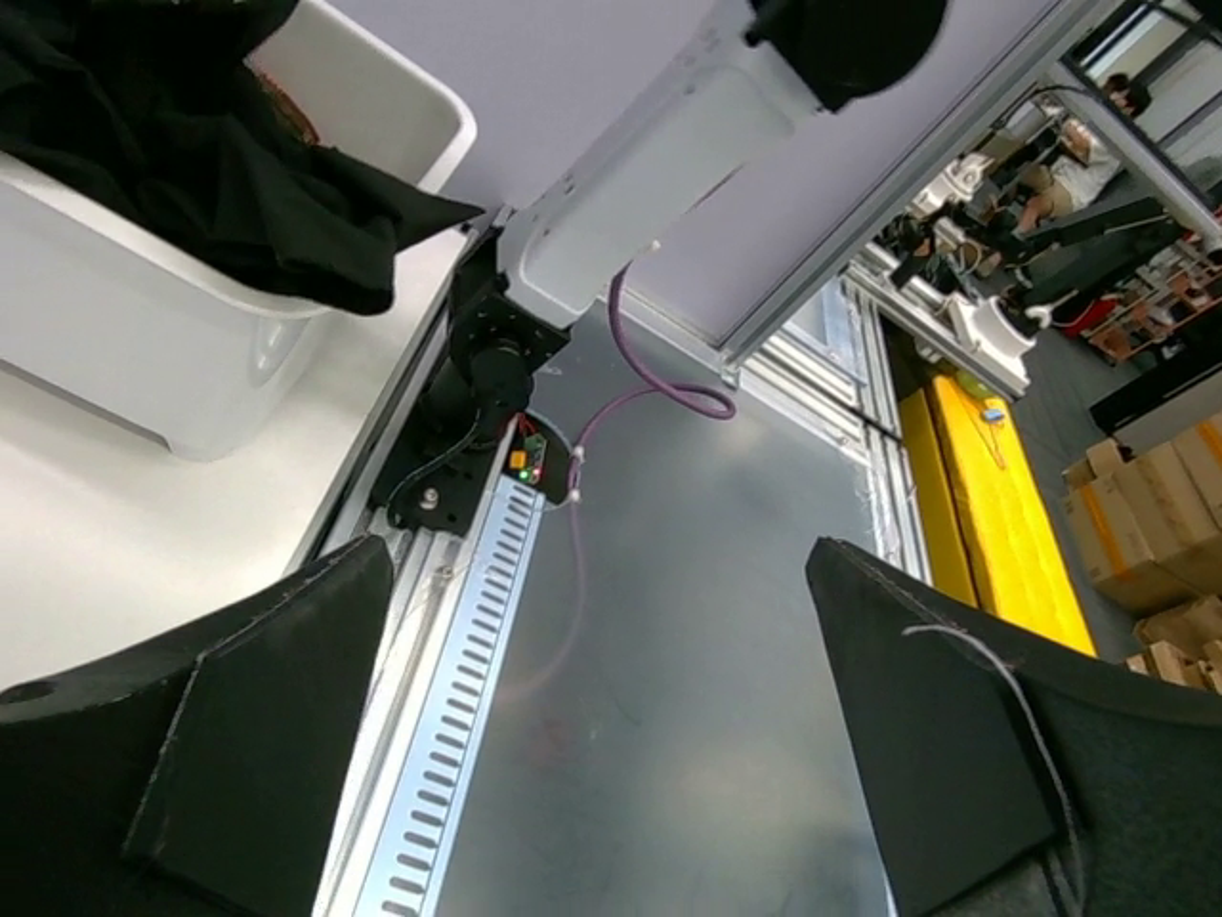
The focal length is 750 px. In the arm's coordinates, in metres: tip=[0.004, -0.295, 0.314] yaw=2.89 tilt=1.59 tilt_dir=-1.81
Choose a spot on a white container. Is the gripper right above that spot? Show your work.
White container: at (111, 314)
Spot straight below the gripper: (256, 875)
Gap right in the image ≈ -0.151 m
Gap up in the image ≈ 0.188 m
Image right, in the arm's axes = (cos(yaw), sin(yaw)) = (cos(2.89), sin(2.89)) = (-0.969, 0.249)
Image up, in the arm's axes = (-sin(yaw), cos(yaw)) = (-0.249, -0.969)
Move = gap right × image right + gap up × image up = -0.151 × (-0.969, 0.249) + 0.188 × (-0.249, -0.969) = (0.100, -0.220) m
New position = tip + move = (0.004, -0.295) + (0.100, -0.220) = (0.104, -0.515) m
Distance to move = √(0.100² + (-0.220)²) = 0.242 m
Lined up (within 0.02 m)? 0.242 ≥ 0.02, so no
